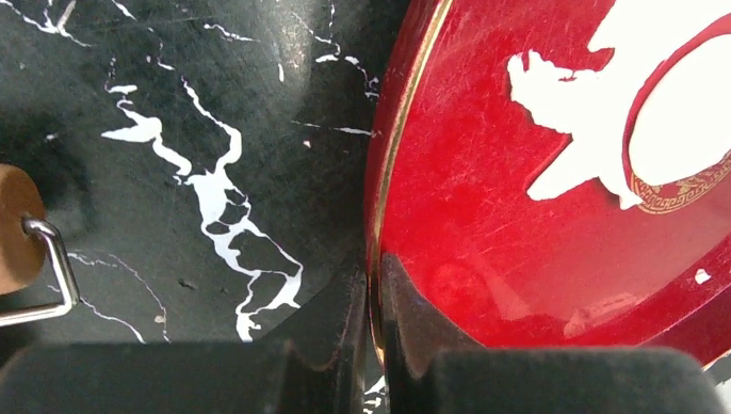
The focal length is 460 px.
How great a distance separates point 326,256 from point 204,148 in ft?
0.18

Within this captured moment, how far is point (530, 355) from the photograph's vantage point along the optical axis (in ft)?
0.11

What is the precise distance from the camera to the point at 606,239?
19.0 centimetres

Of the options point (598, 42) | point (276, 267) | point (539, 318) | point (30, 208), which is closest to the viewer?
point (30, 208)

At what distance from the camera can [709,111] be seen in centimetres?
16.6

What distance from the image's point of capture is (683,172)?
0.596 ft

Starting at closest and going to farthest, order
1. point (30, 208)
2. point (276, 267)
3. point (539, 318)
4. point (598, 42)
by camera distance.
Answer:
1. point (30, 208)
2. point (598, 42)
3. point (276, 267)
4. point (539, 318)

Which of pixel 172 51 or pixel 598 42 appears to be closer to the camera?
pixel 172 51

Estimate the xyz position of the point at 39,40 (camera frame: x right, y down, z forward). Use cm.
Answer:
(-7.1, -3.6, 10.1)

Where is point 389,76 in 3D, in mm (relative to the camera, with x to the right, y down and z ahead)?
(6, -33, 115)

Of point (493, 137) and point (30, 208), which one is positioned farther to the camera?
point (493, 137)

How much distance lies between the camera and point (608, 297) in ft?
0.71

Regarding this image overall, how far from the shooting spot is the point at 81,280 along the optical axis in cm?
13.4

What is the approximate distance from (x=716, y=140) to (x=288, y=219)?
0.556ft

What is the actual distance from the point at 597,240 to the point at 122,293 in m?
0.18

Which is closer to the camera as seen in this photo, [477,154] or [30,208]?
[30,208]

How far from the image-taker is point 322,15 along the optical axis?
0.385 ft

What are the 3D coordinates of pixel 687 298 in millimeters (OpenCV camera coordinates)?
(174, 49, 240)

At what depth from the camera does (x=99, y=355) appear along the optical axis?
34 millimetres

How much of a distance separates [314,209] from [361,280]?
0.130ft

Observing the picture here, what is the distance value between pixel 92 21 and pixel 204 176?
4.5 centimetres

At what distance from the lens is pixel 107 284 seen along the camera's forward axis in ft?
0.45

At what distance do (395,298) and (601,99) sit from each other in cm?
9.9
